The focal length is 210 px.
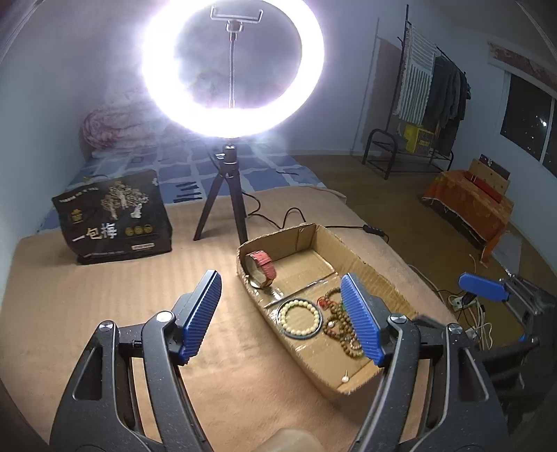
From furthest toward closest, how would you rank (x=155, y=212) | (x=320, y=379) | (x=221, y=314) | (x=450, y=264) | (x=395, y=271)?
(x=450, y=264) > (x=395, y=271) > (x=155, y=212) > (x=221, y=314) > (x=320, y=379)

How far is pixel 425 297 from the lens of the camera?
1.145 ft

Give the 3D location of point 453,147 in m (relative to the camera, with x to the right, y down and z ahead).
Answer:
(2.403, -0.993, 2.100)

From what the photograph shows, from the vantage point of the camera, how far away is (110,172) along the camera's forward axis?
654mm

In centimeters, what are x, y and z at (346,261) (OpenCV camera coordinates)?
(11.9, 7.4, 36.0)

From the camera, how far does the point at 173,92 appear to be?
234 millimetres

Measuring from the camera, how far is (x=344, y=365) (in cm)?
23.6

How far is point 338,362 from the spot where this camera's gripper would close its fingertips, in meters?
0.213

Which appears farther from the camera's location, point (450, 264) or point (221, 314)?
point (450, 264)

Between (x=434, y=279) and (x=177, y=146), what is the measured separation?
1413 mm

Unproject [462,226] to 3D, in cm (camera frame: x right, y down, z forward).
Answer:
(137.3, 5.5, 117.2)

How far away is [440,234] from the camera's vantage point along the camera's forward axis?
113.7cm

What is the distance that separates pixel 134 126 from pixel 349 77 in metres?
1.798

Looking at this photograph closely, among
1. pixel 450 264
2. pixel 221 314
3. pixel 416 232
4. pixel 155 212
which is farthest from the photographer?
pixel 416 232

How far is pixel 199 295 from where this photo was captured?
0.090 meters

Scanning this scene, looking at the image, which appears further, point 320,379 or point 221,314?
point 221,314

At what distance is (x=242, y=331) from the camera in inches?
10.91

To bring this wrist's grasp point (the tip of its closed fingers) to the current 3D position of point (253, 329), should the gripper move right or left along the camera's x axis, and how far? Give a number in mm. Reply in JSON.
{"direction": "left", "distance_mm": 36}

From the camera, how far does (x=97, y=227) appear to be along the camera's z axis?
30.3cm

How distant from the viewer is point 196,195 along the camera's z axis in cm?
57.8

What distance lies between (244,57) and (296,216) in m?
0.374

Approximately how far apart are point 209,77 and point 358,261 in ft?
1.225

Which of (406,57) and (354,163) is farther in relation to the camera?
(354,163)

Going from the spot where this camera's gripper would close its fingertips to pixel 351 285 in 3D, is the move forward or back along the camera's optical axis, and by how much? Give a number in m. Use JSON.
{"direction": "back", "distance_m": 0.027}

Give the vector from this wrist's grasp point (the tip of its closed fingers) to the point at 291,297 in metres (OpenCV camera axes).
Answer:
(0.020, 0.092, 0.200)

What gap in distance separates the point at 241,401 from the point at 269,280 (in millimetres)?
184

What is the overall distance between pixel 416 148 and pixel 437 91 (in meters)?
0.695
